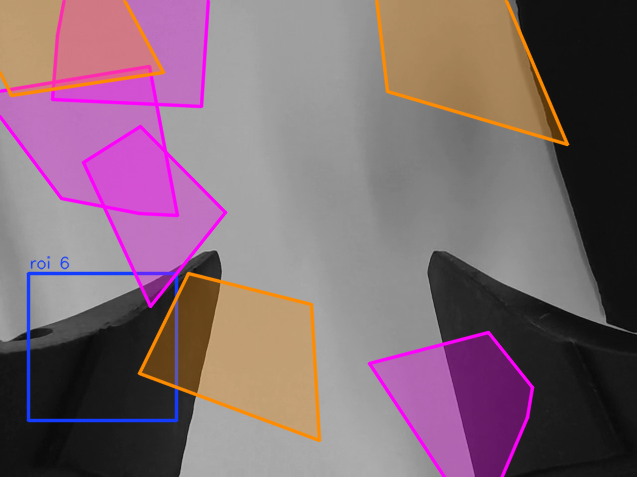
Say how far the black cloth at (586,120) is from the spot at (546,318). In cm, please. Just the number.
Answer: 19.0
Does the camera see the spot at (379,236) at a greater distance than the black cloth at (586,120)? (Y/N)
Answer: Y.
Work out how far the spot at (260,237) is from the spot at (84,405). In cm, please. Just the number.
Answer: 26.5
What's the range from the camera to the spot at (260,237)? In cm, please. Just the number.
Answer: 32.8
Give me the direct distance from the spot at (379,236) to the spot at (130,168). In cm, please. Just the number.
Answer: 27.9
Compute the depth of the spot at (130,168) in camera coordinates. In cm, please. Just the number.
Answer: 39.2
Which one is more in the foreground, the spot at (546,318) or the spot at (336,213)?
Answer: spot at (546,318)
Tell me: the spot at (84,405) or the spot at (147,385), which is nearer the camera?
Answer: spot at (84,405)
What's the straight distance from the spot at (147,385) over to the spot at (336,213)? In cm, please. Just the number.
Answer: 22.0
